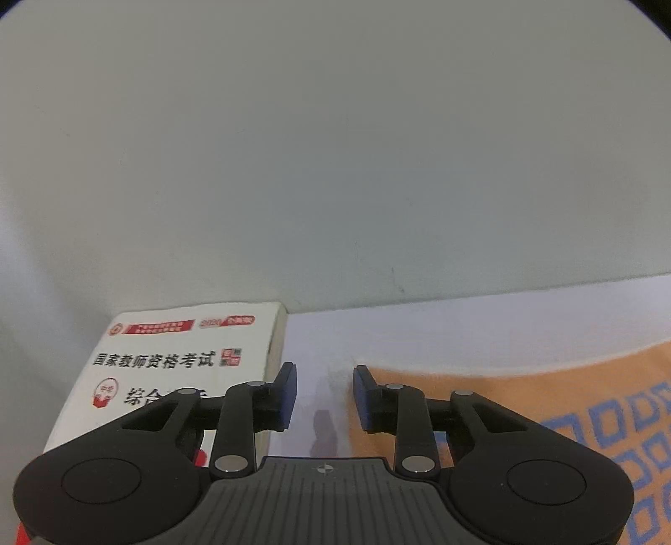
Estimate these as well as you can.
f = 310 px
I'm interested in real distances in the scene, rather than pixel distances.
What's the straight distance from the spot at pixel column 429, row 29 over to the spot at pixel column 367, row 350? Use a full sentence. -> The distance of the spot at pixel column 429, row 29 from the spot at pixel column 367, row 350 is about 0.252 m.
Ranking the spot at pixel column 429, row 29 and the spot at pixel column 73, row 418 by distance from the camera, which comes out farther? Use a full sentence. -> Ranking the spot at pixel column 429, row 29 and the spot at pixel column 73, row 418 by depth, the farther comes out as the spot at pixel column 73, row 418.
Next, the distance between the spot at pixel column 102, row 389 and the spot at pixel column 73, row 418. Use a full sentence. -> The distance from the spot at pixel column 102, row 389 to the spot at pixel column 73, row 418 is 0.044 m.
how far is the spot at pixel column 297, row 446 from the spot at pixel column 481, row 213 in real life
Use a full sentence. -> The vector from the spot at pixel column 481, row 213 to the spot at pixel column 297, row 446 has a length of 0.229 m.
